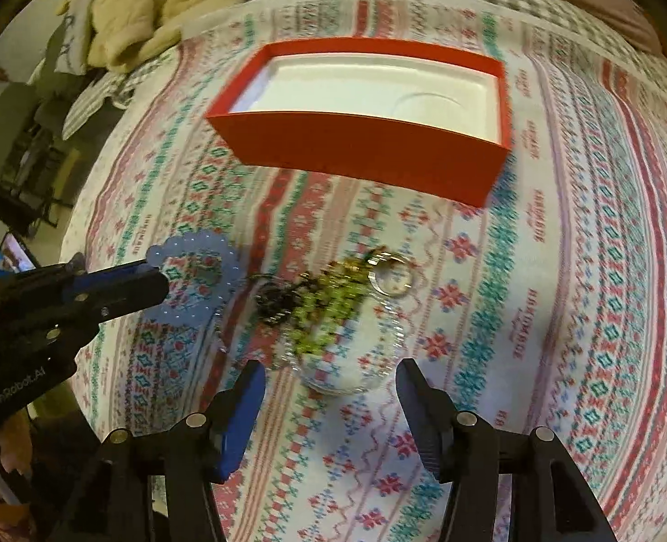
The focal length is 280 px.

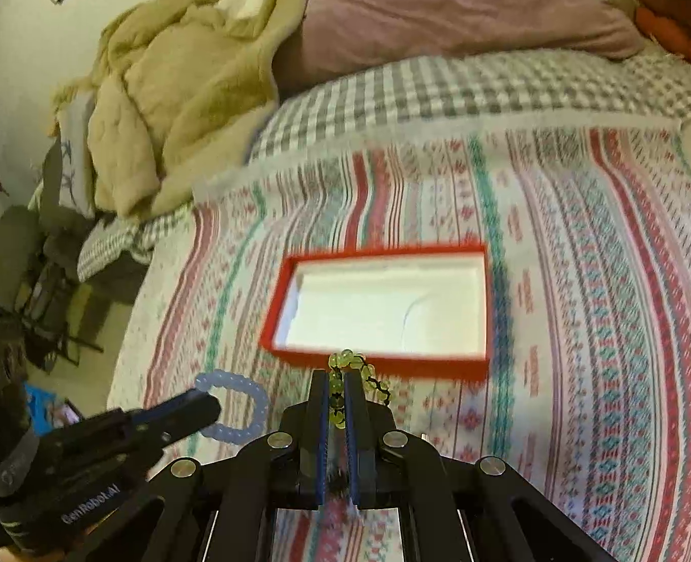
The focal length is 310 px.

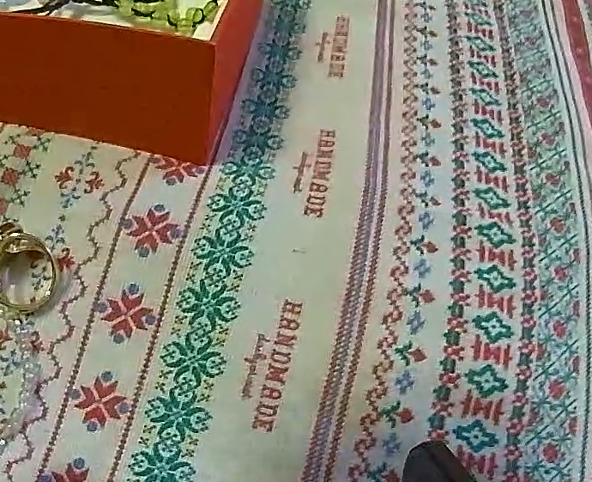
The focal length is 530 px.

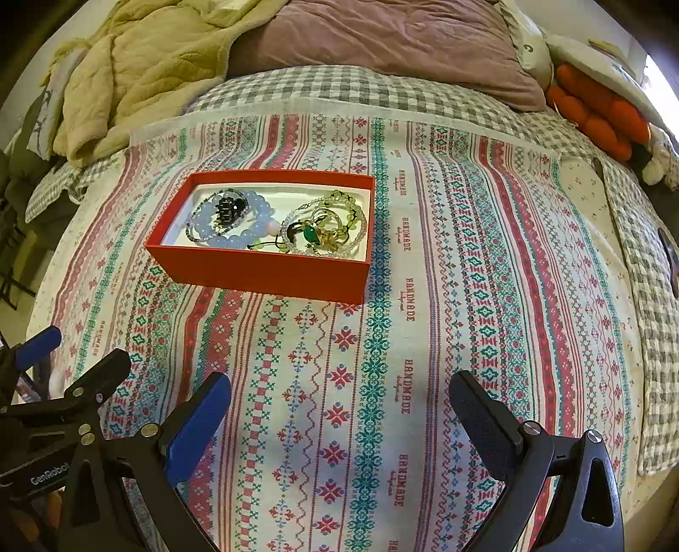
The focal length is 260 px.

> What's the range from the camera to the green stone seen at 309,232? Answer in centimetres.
18.3 centimetres.
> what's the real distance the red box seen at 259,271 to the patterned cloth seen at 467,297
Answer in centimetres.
16.8 centimetres.
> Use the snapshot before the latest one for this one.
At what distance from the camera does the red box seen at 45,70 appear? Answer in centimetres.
14.8 centimetres.
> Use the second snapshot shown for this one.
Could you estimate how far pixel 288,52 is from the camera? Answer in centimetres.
49.4 centimetres.
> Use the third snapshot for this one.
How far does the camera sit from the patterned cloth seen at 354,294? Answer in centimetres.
16.5 centimetres.
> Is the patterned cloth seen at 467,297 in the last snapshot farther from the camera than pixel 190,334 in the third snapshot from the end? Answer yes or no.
No.
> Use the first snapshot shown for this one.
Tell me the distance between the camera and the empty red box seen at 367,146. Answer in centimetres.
13.9 centimetres.
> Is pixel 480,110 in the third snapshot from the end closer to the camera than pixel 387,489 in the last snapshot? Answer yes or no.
No.
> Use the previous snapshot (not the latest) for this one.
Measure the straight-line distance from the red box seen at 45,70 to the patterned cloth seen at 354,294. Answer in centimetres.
12.1 centimetres.
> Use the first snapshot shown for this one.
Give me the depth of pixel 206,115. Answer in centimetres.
14.9 centimetres.
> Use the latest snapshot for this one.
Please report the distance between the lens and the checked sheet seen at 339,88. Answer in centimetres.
31.6 centimetres.
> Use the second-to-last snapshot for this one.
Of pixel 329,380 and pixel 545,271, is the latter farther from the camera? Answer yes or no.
Yes.
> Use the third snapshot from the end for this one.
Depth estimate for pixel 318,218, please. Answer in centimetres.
37.7 centimetres.
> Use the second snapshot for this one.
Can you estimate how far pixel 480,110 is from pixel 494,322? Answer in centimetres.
27.6 centimetres.
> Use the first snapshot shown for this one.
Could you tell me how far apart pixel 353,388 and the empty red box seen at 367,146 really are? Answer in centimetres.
13.0 centimetres.
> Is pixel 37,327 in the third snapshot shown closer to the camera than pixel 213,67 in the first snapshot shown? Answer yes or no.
Yes.
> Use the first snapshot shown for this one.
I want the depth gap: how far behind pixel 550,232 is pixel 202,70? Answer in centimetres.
15.0 centimetres.
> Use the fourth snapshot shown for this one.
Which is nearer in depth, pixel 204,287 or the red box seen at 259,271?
The red box seen at 259,271.
